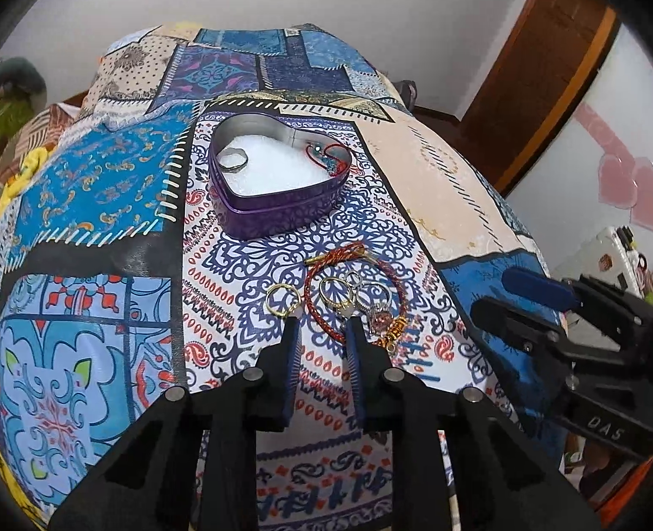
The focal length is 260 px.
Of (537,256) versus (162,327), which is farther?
(537,256)

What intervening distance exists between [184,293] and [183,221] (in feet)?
0.17

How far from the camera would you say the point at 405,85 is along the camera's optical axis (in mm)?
1261

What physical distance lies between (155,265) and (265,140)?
4.82 inches

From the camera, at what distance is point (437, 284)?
0.16 metres

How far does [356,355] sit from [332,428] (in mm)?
45

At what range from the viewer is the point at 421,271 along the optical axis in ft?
0.54

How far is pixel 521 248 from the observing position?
0.23 m

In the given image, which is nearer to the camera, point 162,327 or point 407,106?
point 162,327

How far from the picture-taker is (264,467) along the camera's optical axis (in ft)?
0.29

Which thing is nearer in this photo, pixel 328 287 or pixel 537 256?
pixel 328 287

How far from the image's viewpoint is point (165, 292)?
130 millimetres

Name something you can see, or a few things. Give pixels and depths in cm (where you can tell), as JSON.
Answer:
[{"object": "gold ring", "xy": [281, 299]}, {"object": "patchwork bedspread", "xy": [113, 207], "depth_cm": 14.4}, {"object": "red braided bracelet", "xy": [319, 267]}, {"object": "dark ring", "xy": [235, 161]}]

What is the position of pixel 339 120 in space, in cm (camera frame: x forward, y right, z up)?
(26.3, 1.5, 16.5)

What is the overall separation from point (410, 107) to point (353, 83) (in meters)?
1.07

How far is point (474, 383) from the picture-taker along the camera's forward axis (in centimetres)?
11.8

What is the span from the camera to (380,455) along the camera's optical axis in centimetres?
9.7

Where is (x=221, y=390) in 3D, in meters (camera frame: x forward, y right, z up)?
(0.069, -0.032, -0.039)
